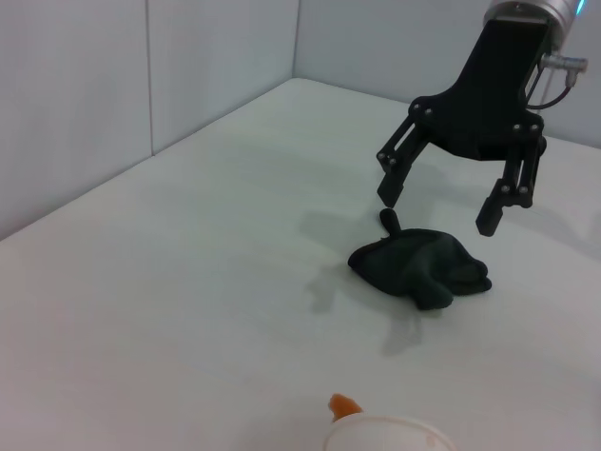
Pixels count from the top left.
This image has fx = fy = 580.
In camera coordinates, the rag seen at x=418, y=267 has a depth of 19 inches.
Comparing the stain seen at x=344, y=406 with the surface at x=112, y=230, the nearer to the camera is the stain seen at x=344, y=406.
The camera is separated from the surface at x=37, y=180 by 21 inches.
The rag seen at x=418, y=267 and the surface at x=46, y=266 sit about 12 inches from each other.
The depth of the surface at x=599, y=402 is 17 inches.
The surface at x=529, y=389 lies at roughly 17 inches from the camera.
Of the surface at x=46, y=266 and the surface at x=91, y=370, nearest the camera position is the surface at x=91, y=370.
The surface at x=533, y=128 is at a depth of 15 inches.
